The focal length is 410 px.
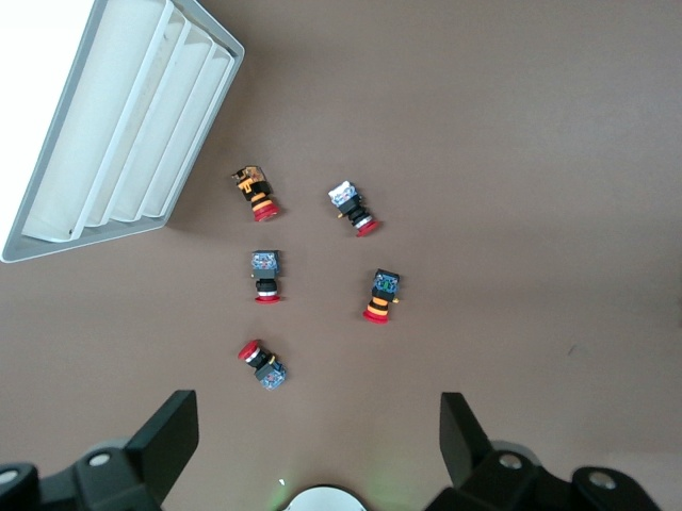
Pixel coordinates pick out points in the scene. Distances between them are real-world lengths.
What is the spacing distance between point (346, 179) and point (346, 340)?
248 millimetres

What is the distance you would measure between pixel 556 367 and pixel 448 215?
293 millimetres

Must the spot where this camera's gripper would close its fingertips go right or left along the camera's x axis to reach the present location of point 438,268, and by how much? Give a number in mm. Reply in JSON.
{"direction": "right", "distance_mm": 151}

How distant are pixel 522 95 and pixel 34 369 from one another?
0.891 m

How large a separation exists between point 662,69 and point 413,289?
0.439 metres

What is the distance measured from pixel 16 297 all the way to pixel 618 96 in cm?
96.5

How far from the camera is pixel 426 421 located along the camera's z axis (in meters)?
0.667

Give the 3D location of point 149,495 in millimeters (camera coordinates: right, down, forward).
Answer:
(-42, 50, 87)

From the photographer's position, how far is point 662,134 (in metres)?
0.556

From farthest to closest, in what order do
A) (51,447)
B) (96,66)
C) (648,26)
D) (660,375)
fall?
(51,447), (660,375), (648,26), (96,66)

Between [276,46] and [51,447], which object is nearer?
[276,46]

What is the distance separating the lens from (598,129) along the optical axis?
56.1 centimetres

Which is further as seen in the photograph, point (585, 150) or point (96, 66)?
point (585, 150)

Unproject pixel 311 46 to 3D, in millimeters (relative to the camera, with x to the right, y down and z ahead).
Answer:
(-45, -296, 568)

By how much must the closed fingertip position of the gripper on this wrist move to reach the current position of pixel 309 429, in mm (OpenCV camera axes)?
(-48, 221, 523)

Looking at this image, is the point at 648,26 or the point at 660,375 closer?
the point at 648,26

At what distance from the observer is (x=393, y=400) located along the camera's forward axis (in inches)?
26.15

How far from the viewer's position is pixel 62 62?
317mm

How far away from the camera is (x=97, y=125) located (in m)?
0.378

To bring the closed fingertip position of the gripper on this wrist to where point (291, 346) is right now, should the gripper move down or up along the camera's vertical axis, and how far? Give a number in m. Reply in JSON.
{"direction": "down", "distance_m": 0.076}

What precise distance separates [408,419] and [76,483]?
0.629 metres

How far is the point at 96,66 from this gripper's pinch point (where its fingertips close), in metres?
0.348

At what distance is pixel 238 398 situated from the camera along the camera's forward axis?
68.5cm

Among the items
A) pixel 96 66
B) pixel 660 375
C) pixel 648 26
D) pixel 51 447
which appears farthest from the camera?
pixel 51 447

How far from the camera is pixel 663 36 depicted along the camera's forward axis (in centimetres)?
53.3

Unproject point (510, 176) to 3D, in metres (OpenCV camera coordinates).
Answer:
(0.235, -0.119, 0.582)

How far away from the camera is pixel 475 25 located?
54.6 cm
